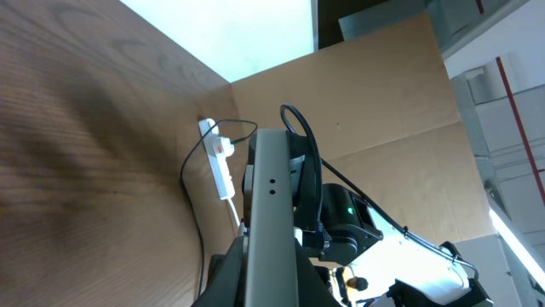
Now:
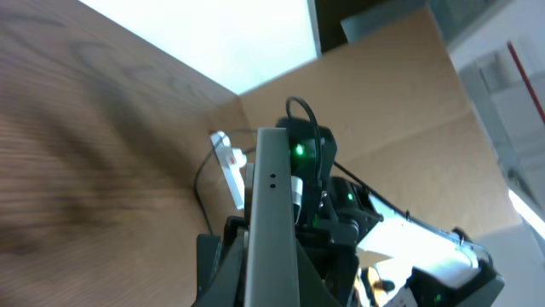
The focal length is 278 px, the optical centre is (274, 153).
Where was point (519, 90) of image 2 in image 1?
[503, 105]
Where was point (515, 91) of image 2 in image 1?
[499, 105]
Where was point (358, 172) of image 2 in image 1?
[346, 172]
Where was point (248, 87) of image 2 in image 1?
[240, 75]
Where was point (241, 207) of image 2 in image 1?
[224, 198]
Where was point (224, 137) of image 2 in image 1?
[213, 126]
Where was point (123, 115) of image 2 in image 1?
[106, 91]
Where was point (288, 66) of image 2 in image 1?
[283, 58]
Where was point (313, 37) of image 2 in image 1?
[312, 30]
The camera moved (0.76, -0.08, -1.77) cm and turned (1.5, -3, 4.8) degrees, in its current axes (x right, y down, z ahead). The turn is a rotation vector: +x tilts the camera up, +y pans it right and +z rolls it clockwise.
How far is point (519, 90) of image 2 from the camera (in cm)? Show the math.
In image 1: (503, 105)
Lens distortion: small
Without the rotation = (503, 105) rotated by (-1.5, 3, -4.8) degrees = (522, 90)
Parallax in x = 522 - 519 = 3 px, too small to triangulate
Depth by eye ~ 258.1 cm
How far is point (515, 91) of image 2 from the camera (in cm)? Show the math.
In image 1: (499, 105)
Lens distortion: small
Without the rotation = (499, 105) rotated by (-1.5, 3, -4.8) degrees = (518, 90)
Parallax in x = 518 - 515 = 3 px, too small to triangulate
Depth by eye ~ 260.7 cm
